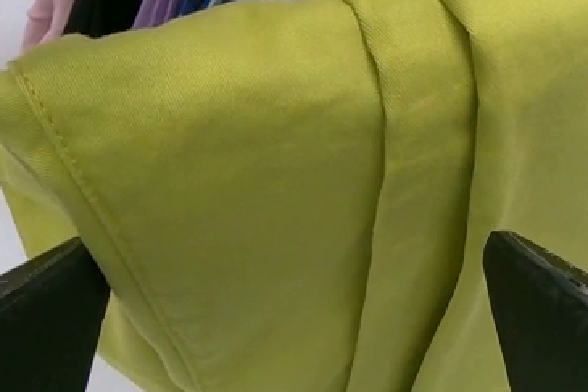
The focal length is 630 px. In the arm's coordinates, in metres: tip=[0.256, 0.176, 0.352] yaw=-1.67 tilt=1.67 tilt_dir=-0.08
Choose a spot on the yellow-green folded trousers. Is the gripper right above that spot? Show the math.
Yellow-green folded trousers: pixel (442, 129)
Where the gripper would land: (296, 250)
Gap right in the image ≈ 0.026 m
Gap up in the image ≈ 0.015 m
Image right, in the arm's axes = (cos(yaw), sin(yaw)) = (cos(-1.67), sin(-1.67)) = (-0.099, -0.995)
Image up, in the arm's axes = (-sin(yaw), cos(yaw)) = (0.995, -0.099)
Move = gap right · image right + gap up · image up = 0.026 · (-0.099, -0.995) + 0.015 · (0.995, -0.099) = (0.012, -0.027) m
Goal = tip + move = (0.256, 0.176) + (0.012, -0.027) = (0.268, 0.149) m
Length of the move = √(0.012² + (-0.027)²) = 0.030 m
Lined up (within 0.02 m)? 0.030 ≥ 0.02, so no
